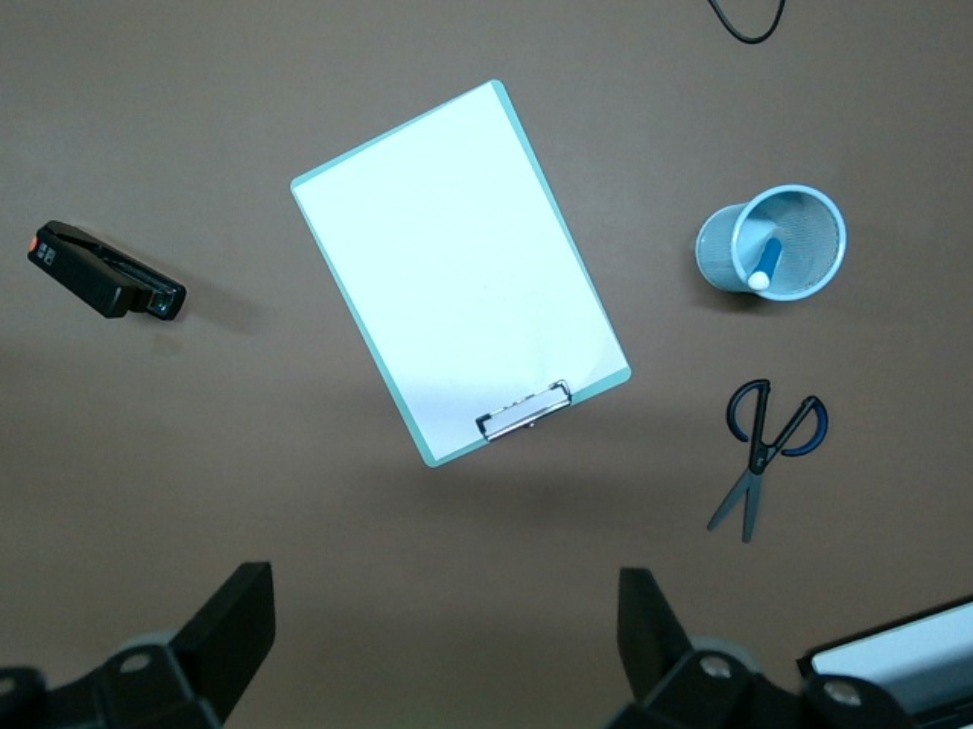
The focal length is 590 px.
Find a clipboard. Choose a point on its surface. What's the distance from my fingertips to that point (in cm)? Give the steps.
Where the fingertips would meet: pixel (451, 581), depth ≈ 16.4 cm
Clipboard: pixel (437, 224), depth ≈ 55.7 cm
Ahead = object depth - fingertip depth = 55.7 - 16.4 = 39.3 cm
Right of the fingertips ≈ -3.9 cm
Down from the fingertips ≈ -19.5 cm
Total distance = sqrt(ahead^2 + right^2 + down^2) = sqrt(39.3^2 + (-3.9)^2 + (-19.5)^2) = 44.0 cm
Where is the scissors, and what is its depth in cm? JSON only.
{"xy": [762, 451], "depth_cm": 57.0}
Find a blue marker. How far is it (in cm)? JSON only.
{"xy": [757, 281], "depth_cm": 44.2}
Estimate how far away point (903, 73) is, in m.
0.53
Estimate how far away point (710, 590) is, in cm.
59.2
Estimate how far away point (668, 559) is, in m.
0.59
